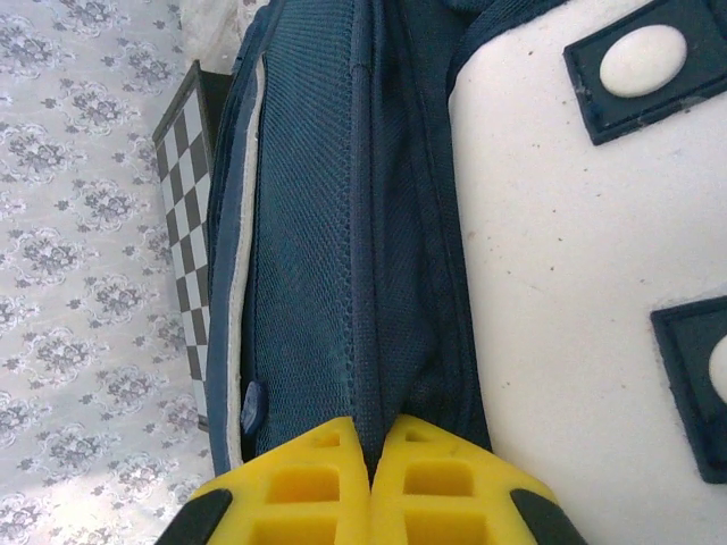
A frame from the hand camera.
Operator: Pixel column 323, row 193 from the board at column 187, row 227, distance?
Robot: 41.5 centimetres
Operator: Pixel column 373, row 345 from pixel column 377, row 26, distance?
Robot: 6.7 centimetres
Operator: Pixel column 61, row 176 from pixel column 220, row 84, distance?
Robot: 24.9 centimetres
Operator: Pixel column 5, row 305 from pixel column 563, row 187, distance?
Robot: 59.6 centimetres
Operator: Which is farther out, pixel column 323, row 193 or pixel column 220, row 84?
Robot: pixel column 220, row 84
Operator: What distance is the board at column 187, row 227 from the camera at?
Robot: 47.1 centimetres
